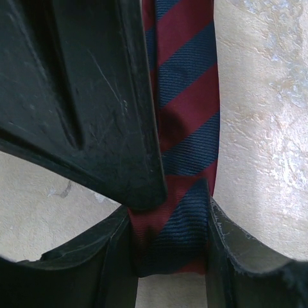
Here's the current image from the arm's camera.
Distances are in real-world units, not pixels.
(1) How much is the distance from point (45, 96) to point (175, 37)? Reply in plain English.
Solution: Looks like 10.7cm.
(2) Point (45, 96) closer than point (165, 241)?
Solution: yes
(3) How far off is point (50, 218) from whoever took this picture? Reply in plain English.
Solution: Roughly 16.2cm from the viewpoint.
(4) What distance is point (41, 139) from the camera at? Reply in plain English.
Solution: 8.1cm, roughly.
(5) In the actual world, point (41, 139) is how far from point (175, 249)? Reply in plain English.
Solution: I'd say 7.0cm.
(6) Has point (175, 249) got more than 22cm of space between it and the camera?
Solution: no
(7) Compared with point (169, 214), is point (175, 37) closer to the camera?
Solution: no
